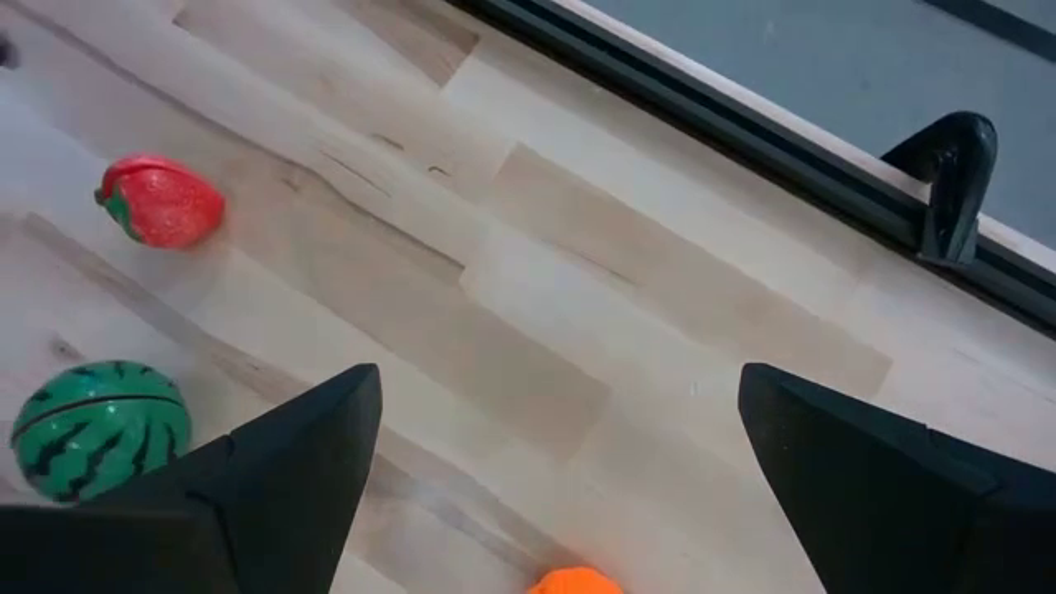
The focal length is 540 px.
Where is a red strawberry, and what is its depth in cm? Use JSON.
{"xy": [162, 203], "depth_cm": 25.5}
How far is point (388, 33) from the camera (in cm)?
31.1
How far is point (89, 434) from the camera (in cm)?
21.4
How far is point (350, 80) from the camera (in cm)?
30.6
